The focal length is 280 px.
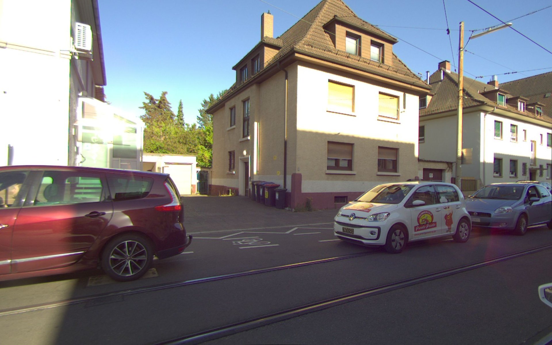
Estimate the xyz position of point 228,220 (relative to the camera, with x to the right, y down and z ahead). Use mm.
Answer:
(-1712, 1508, 9680)

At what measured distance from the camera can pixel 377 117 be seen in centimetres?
1573

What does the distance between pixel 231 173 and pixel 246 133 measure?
353 centimetres

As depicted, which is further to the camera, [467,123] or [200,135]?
[200,135]

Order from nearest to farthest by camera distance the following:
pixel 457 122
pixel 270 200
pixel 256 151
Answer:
pixel 270 200, pixel 256 151, pixel 457 122

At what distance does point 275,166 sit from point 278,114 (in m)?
2.55

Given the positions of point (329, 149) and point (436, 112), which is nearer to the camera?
point (329, 149)

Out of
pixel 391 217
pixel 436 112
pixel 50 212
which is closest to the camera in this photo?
pixel 50 212

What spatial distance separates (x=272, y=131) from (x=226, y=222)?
6697mm

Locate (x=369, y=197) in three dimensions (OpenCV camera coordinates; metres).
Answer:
(2.13, 0.51, 6.60)

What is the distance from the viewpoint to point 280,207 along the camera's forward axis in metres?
12.6

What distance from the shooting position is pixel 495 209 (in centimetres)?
780

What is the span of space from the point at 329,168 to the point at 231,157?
26.4ft

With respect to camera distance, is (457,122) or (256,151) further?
(457,122)

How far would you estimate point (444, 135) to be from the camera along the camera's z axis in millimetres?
23416

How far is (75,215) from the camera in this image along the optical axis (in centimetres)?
371

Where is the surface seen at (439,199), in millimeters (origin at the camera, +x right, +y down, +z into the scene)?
(3812, 575, 6679)

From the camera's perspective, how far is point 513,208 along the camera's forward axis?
8059 mm

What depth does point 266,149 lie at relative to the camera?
15.3 meters

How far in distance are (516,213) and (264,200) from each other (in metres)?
9.44

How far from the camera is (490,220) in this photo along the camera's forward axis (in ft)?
26.7

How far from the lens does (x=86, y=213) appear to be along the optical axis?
382cm

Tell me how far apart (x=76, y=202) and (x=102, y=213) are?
34 centimetres
